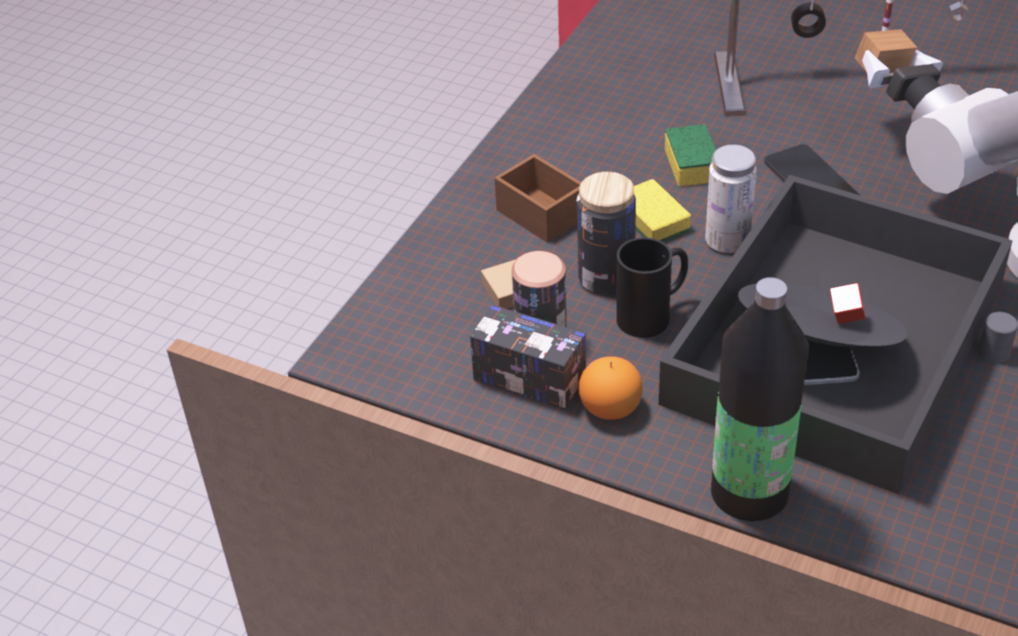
* **distance from the box at (528,356) to point (869,391):** 0.42m
* **the plate at (825,323) depth estimate:** 1.80m
* **distance from camera to the box at (528,356):** 1.73m
